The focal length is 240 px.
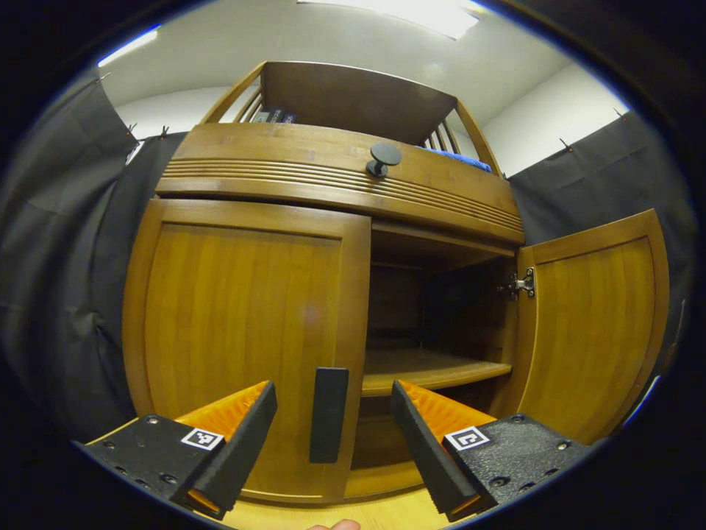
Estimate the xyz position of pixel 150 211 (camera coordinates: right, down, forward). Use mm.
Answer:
(-240, -75, 197)

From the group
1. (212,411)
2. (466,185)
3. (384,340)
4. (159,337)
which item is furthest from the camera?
(384,340)

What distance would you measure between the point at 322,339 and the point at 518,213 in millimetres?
424

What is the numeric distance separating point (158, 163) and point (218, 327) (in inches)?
47.16

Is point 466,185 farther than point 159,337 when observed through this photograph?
Yes

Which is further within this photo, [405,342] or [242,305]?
[405,342]

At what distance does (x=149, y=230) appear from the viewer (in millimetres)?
194

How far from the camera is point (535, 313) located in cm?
29.5

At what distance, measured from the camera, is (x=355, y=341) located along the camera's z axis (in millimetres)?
251

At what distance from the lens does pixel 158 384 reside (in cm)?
16.8

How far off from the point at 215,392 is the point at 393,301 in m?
0.467

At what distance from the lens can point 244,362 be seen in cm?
21.0

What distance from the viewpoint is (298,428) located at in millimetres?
212

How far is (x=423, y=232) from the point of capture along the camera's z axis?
305 millimetres

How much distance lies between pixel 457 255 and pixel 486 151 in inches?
12.05

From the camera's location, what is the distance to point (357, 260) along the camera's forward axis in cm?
26.6

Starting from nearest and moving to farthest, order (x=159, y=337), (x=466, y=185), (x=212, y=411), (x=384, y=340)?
(x=212, y=411) → (x=159, y=337) → (x=466, y=185) → (x=384, y=340)

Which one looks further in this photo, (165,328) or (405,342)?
(405,342)

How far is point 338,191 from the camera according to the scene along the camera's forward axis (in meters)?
0.266

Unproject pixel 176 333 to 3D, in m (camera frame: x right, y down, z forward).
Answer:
(-0.188, 0.084, 0.190)

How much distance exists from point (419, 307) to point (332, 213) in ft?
1.466

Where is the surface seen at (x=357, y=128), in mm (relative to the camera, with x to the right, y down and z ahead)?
(26, -543, 699)

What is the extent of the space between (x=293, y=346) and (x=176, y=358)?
0.453 feet
